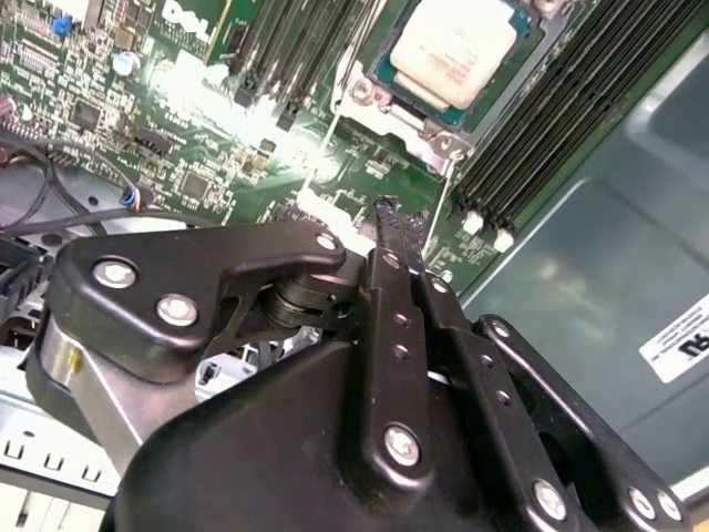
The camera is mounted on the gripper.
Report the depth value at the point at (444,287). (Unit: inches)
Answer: Depth: 5 inches.
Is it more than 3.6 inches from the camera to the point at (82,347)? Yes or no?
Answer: No.
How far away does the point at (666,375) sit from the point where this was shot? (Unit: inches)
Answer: About 6 inches.
